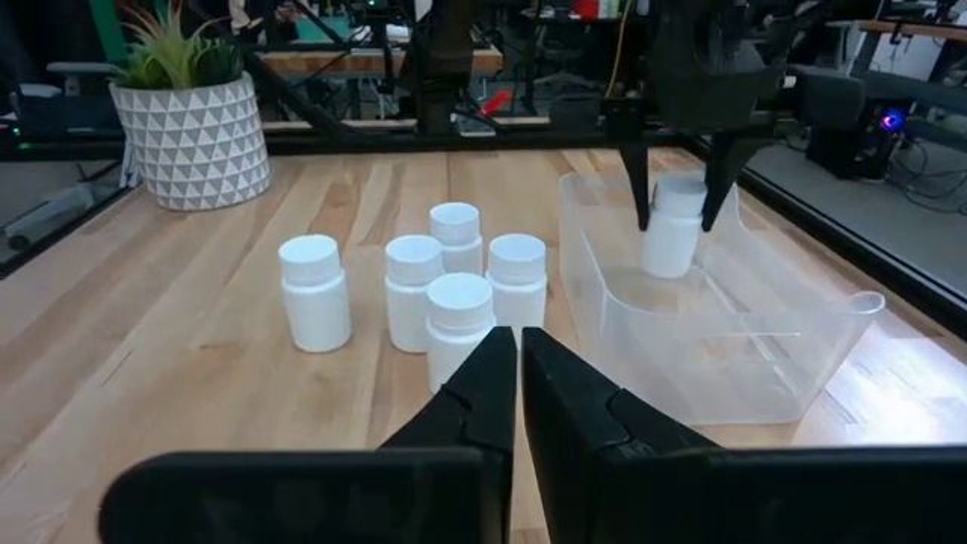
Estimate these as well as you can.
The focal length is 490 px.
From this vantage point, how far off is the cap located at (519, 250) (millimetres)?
Around 306 mm.

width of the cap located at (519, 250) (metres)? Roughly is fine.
I'd estimate 0.03 m.

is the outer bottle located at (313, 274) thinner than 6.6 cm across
yes

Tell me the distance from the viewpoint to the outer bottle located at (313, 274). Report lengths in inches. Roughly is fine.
Maybe 12 in.

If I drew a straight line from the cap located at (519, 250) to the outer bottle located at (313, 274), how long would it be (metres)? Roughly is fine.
Approximately 0.13 m.

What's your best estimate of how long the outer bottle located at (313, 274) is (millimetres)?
I'd guess 77 mm.

